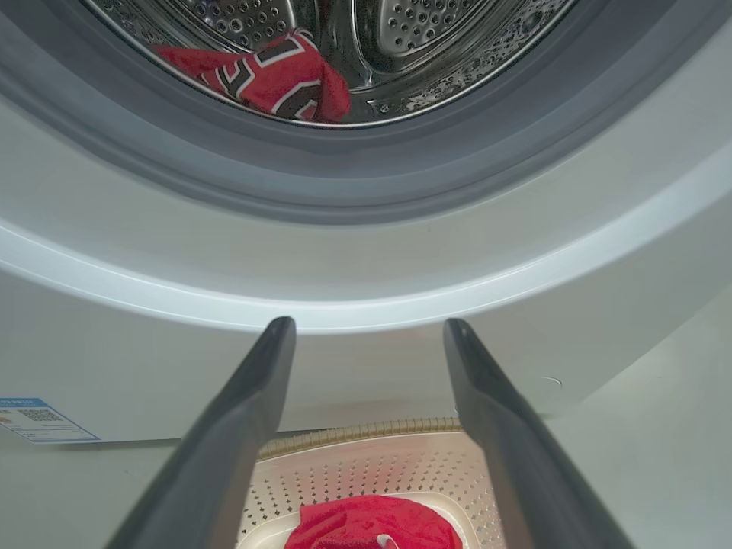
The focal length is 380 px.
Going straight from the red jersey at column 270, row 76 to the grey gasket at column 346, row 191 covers three inches.
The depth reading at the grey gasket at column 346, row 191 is seven inches.
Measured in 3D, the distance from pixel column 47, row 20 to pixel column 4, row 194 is three inches.
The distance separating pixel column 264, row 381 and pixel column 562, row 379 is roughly fourteen inches.
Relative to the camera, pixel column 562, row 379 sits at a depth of fourteen inches.
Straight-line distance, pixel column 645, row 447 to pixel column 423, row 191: eighteen inches.
